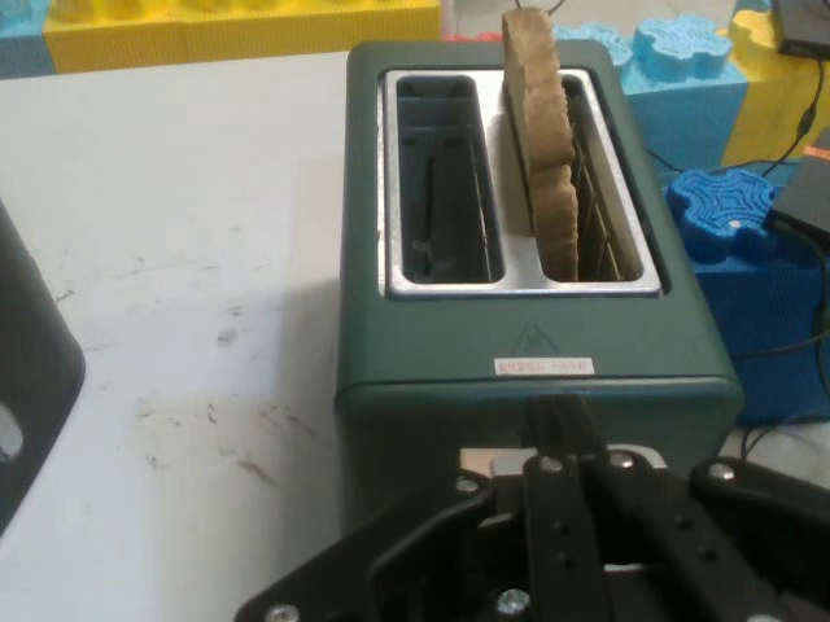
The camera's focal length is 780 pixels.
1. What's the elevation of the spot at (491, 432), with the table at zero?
~5.6in
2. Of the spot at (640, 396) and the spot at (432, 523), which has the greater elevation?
the spot at (432, 523)
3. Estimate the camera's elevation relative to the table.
~13.4in
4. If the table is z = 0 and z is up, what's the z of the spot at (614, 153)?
~6.1in
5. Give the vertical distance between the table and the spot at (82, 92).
~0.0in
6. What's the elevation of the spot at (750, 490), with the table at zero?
~8.9in
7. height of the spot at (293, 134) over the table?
~0.0in
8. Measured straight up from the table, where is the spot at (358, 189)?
~6.1in
